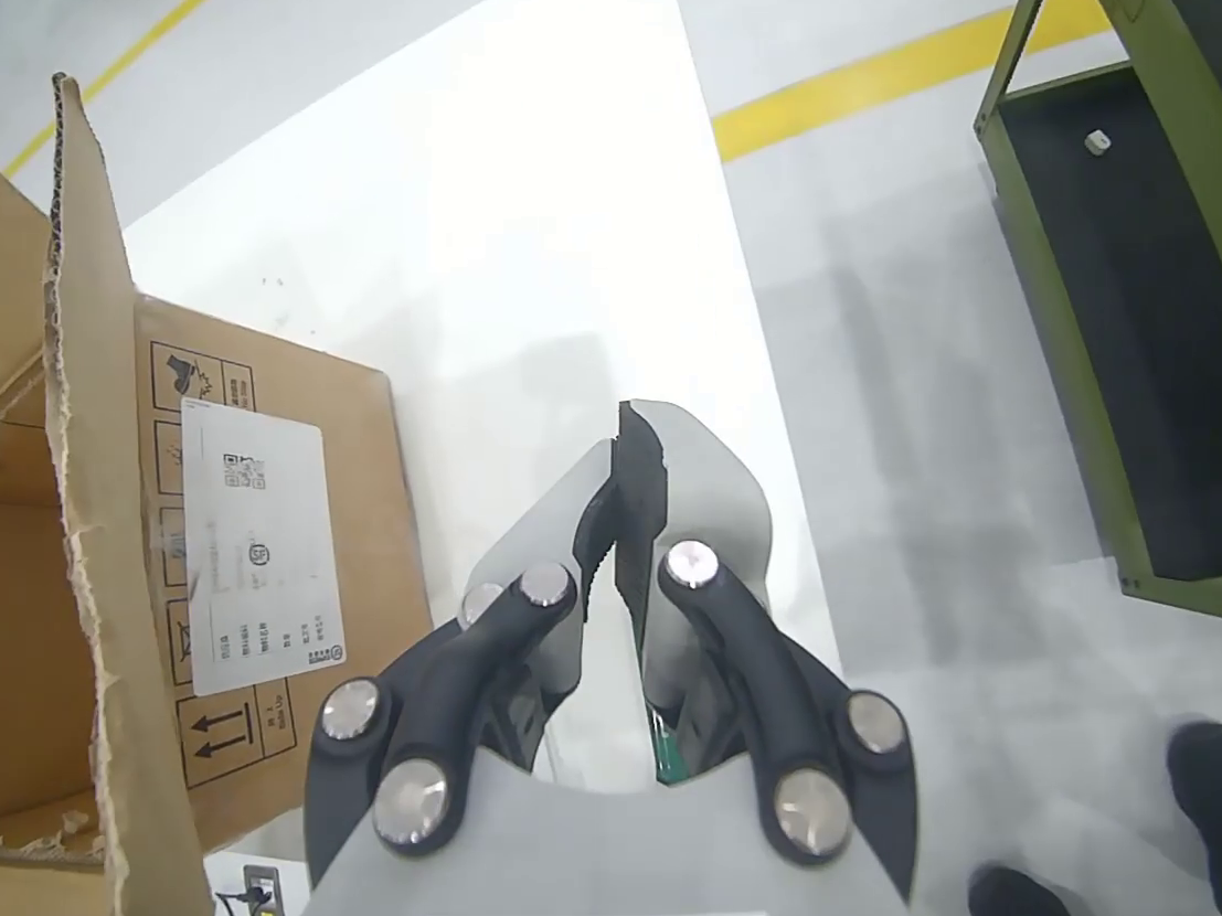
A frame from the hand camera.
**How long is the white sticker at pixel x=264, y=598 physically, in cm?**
12.1 centimeters.

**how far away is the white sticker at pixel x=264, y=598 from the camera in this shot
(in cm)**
22.8 centimeters.

